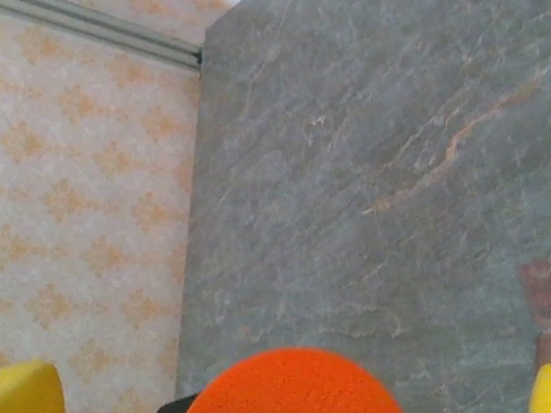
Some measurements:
- Report the depth value at pixel <59, 295>. Measure in millimetres. Tell me briefly.
- I'd estimate 708 millimeters.
- Can you estimate how far pixel <417, 379> is from pixel <155, 241>, in millimetres? Tell me briefly.
- Best guess: 515 millimeters.
- Compute the depth of pixel <449, 82> in camera coordinates. Measure in millimetres. Tell me briefly.
- 377 millimeters, roughly.
- Pixel <112, 232> is how far from the camera, in millimetres? Tell me briefly.
- That's 756 millimeters.
- Depth comparison between pixel <155, 241> and pixel <313, 240>: which is farther? Tell me briefly.
- Pixel <155, 241>.
- How far does the camera sit from pixel <146, 166>, in millimetres? Tell me briefly.
- Roughly 795 millimeters from the viewpoint.
- Tell me the distance from the camera to pixel <417, 379>. Measure in millimetres. Tell me briefly.
- 366 millimeters.
- Estimate the real-world distance between pixel <313, 240> and pixel <112, 232>. Measure in millimetres. Tell me briefly.
- Looks like 382 millimeters.
